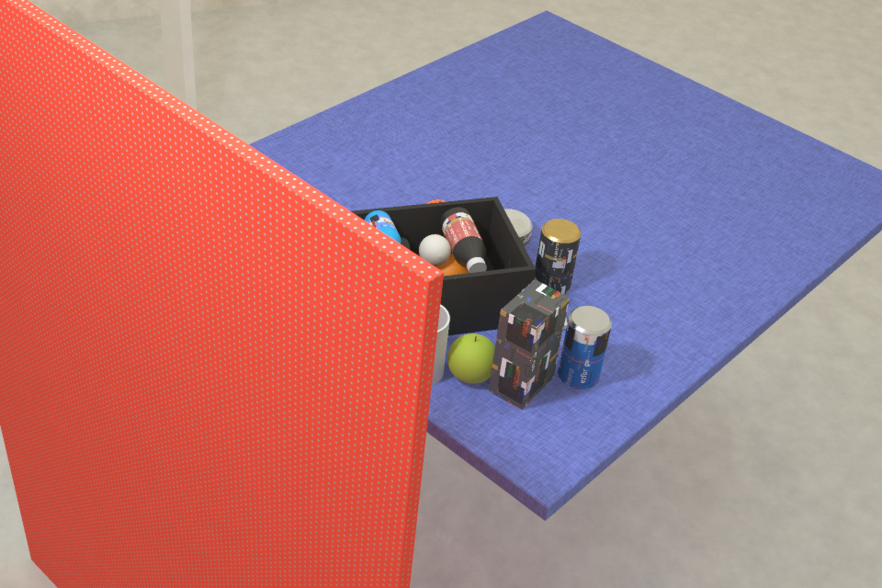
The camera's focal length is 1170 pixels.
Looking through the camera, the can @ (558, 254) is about 1.93 m away.
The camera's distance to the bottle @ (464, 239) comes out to 1.89 m.
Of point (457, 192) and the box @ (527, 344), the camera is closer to the box @ (527, 344).
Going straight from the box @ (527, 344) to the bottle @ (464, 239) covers 0.27 m.
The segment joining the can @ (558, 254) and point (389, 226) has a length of 0.29 m.
